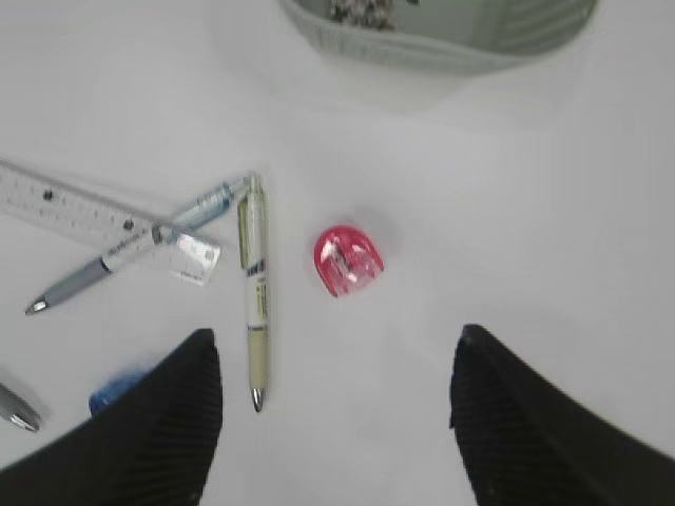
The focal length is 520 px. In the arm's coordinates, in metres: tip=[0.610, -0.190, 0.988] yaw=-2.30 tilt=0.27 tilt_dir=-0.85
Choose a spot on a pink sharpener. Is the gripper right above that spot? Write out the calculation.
Pink sharpener: pixel (348, 260)
Where the gripper would land: (317, 224)
Gap right in the picture ~ 0.017 m
Gap up in the picture ~ -0.019 m
Picture right, in the arm's axes = (cos(yaw), sin(yaw)) = (cos(-2.30), sin(-2.30)) = (-0.666, -0.746)
Picture up, in the arm's axes = (-sin(yaw), cos(yaw)) = (0.746, -0.666)
Move = gap right * picture right + gap up * picture up = 0.017 * (-0.666, -0.746) + (-0.019) * (0.746, -0.666) = (-0.025, 0.000) m
New position = tip + move = (0.610, -0.190) + (-0.025, 0.000) = (0.585, -0.190) m
Length of the move = sqrt((-0.025)**2 + 0.000**2) = 0.025 m
Lined up (within 0.02 m)? 0.025 >= 0.02, so no
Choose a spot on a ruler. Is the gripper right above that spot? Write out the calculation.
Ruler: pixel (100, 221)
Where the gripper would land: (317, 224)
Gap right in the picture ~ -0.127 m
Gap up in the picture ~ 0.003 m
Picture right, in the arm's axes = (cos(yaw), sin(yaw)) = (cos(-2.30), sin(-2.30)) = (-0.666, -0.746)
Picture up, in the arm's axes = (-sin(yaw), cos(yaw)) = (0.746, -0.666)
Move = gap right * picture right + gap up * picture up = -0.127 * (-0.666, -0.746) + 0.003 * (0.746, -0.666) = (0.087, 0.093) m
New position = tip + move = (0.610, -0.190) + (0.087, 0.093) = (0.697, -0.097) m
Length of the move = sqrt(0.087**2 + 0.093**2) = 0.127 m
Lined up (within 0.02 m)? 0.127 >= 0.02, so no
